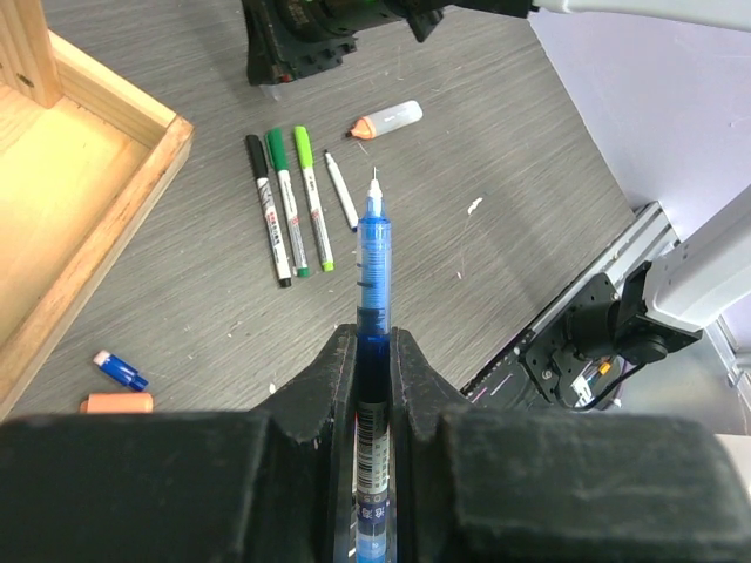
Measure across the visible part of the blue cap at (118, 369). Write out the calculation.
Real span ≈ 4.2 cm
Endpoints: (95, 354), (146, 388)
Span in pixels = √((146 - 95)² + (388 - 354)²) = 61 px
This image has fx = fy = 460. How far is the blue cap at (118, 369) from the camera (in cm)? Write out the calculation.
Distance = focal length × real span / span in pixels = 460 × 4.2 / 61 = 31.7 cm
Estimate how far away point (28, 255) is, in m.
0.319
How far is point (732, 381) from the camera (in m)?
0.723
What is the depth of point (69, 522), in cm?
3.0
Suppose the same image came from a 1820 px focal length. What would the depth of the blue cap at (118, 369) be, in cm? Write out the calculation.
Distance = focal length × real span / span in pixels = 1820 × 4.2 / 61 = 125.3 cm
